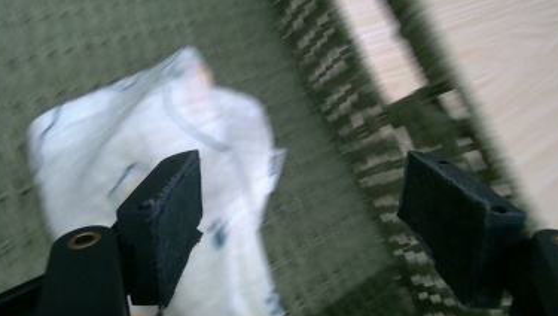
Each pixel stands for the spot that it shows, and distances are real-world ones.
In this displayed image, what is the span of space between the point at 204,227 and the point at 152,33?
0.14 meters

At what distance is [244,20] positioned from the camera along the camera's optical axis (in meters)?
0.24

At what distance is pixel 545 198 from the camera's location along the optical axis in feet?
1.04

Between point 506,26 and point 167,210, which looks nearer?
point 167,210

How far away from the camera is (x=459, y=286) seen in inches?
2.98

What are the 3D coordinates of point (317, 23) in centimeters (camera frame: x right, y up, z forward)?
(2.4, 8.6, 20.3)

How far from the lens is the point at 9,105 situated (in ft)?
0.57

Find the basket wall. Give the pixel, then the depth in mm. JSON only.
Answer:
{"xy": [375, 143], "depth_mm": 201}

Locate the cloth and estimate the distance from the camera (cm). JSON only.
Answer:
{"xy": [210, 136], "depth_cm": 16.4}

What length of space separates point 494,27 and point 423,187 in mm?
357

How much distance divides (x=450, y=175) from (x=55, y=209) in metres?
0.18

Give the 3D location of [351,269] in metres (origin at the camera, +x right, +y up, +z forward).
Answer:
(0.050, -0.076, 0.223)

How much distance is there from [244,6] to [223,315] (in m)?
0.21

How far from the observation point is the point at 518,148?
1.047 ft

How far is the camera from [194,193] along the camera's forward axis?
94 mm

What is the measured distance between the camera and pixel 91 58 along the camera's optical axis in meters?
0.19

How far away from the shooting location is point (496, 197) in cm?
7.2

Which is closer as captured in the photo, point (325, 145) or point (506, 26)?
point (325, 145)

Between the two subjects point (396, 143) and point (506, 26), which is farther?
point (506, 26)
